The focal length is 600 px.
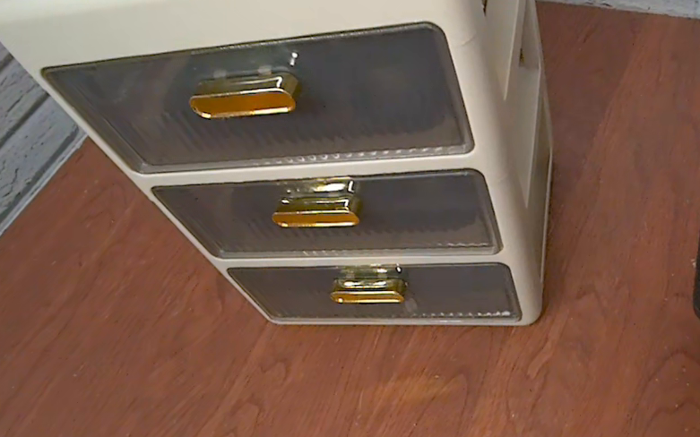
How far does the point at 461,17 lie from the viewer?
23.3 centimetres

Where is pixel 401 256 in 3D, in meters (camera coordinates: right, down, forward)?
(0.032, 0.021, 0.356)

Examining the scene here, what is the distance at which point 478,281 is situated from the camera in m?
0.361

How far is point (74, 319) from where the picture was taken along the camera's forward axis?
0.558 meters

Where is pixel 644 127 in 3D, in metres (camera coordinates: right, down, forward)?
(0.229, -0.068, 0.445)

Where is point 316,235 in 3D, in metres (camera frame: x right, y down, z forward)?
(-0.015, 0.010, 0.361)

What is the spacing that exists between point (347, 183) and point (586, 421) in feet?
0.635

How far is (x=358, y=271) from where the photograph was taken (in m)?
0.383

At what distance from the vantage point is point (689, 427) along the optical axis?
0.309 metres

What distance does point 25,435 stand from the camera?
504 mm

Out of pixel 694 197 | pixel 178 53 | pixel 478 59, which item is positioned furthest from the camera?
pixel 694 197

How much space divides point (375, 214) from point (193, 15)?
119mm

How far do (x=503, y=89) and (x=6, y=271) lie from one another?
1.689ft

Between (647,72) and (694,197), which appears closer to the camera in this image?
(694,197)

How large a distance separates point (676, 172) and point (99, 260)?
0.484 meters

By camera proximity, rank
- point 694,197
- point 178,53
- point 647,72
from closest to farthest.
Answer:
1. point 178,53
2. point 694,197
3. point 647,72

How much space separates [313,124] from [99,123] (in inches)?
4.14

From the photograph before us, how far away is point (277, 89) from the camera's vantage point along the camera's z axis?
0.884 ft

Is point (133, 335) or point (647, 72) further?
point (133, 335)

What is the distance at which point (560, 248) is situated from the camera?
1.358 feet

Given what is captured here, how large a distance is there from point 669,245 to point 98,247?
0.481 m

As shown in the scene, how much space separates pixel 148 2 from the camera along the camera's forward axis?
0.266 m
